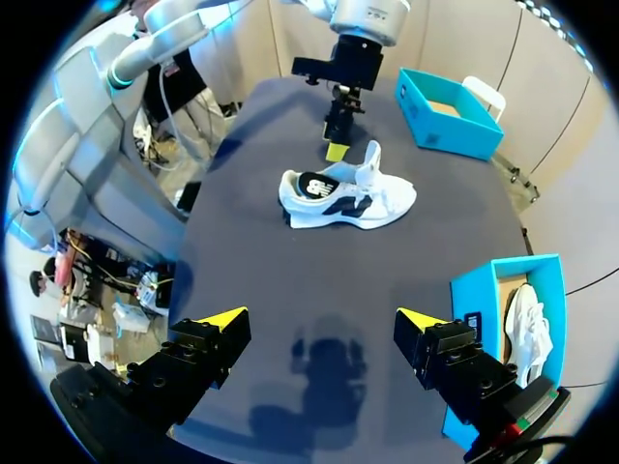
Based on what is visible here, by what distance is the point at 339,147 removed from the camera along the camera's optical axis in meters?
0.303

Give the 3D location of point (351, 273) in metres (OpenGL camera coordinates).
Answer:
(0.056, -0.070, -0.394)

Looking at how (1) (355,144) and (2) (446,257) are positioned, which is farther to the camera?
(1) (355,144)

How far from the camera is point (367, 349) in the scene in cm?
33.3

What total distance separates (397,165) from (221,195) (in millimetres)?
477

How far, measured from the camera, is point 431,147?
521mm

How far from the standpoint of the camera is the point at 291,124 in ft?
1.952

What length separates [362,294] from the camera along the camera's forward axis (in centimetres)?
37.7

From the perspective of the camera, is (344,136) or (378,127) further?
(378,127)

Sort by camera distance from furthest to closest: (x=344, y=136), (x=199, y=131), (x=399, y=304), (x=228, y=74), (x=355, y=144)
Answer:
(x=228, y=74) → (x=199, y=131) → (x=355, y=144) → (x=399, y=304) → (x=344, y=136)

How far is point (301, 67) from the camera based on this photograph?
0.191 meters

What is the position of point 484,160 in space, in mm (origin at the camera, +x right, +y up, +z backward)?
(572, 273, -517)

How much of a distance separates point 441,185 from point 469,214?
0.111 meters

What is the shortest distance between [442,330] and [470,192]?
0.569 meters

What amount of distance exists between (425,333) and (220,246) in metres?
0.456

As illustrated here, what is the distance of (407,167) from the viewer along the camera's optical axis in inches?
19.63

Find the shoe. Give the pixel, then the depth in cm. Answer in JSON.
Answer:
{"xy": [360, 200], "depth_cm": 37.9}

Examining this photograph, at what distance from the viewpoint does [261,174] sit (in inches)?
20.02
